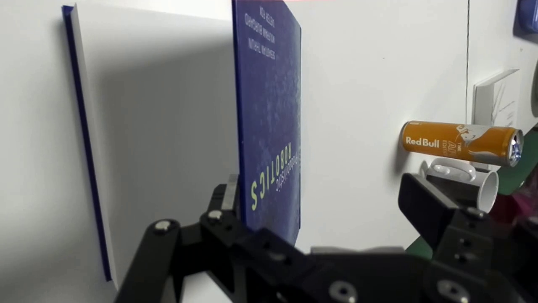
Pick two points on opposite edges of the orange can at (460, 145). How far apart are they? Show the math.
Real span ≈ 5.4 cm
Edges: (459, 159), (463, 124)
Apparent span = √((463 - 459)² + (159 - 124)²) = 35 px
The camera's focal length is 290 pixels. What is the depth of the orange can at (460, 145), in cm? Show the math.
Distance from the camera = focal length · real span / apparent span = 290 · 5.4 / 35 = 44.7 cm
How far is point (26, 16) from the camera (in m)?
0.207
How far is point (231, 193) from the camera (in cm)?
13.5
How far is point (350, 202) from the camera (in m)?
0.456
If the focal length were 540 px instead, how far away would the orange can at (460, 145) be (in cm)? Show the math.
Distance from the camera = focal length · real span / apparent span = 540 · 5.4 / 35 = 83.3 cm
